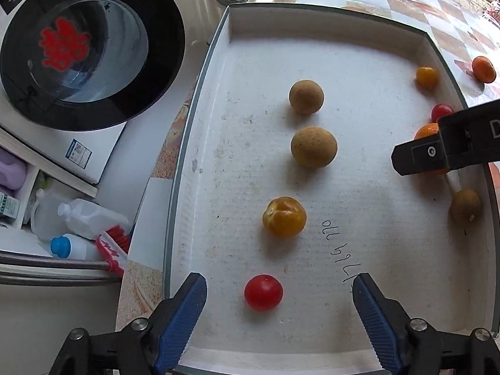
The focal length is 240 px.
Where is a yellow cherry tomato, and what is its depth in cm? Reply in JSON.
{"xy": [284, 218], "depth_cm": 12.2}
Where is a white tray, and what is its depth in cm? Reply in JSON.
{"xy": [396, 234], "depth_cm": 14.1}
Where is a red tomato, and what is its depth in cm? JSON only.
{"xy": [262, 291], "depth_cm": 11.7}
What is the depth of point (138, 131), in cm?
77.9
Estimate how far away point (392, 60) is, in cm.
18.5
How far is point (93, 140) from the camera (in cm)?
60.5
